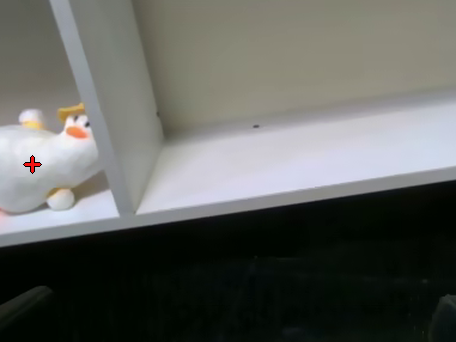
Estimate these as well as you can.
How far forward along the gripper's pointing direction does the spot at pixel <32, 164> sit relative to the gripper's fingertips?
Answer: 22.3 cm
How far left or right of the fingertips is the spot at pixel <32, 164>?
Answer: Left: 18.7 cm
